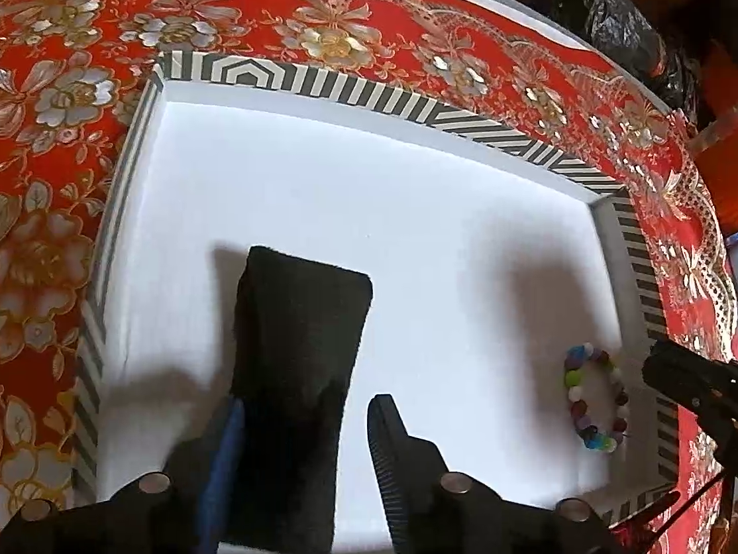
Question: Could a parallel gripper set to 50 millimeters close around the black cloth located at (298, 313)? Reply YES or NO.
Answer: YES.

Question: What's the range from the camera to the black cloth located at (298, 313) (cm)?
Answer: 14.2 centimeters.

